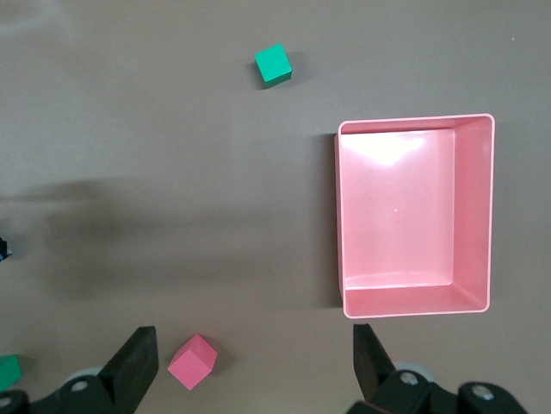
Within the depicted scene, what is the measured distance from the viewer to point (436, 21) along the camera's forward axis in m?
0.583

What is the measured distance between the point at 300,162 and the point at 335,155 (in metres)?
0.067

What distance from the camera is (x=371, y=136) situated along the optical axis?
2.007 ft

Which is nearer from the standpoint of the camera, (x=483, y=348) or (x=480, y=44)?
(x=480, y=44)

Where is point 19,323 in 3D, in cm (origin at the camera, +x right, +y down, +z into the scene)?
(-52.7, 23.4, 67.4)

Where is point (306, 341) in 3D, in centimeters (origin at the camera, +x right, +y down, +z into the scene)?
(5.7, 26.6, 66.7)

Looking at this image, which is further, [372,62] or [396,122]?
[372,62]

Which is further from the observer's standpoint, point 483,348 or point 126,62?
point 483,348

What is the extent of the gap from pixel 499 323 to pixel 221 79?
71.4cm

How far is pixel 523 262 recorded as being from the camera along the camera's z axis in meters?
0.636

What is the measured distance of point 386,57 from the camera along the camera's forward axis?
1.947ft

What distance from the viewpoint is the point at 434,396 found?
0.100m

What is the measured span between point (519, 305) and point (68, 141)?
92.8cm

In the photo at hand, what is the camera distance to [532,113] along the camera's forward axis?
0.600 meters

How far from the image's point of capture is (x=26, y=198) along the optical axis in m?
0.640

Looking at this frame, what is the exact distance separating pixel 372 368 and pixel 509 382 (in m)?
0.764

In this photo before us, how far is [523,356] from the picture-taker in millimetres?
662
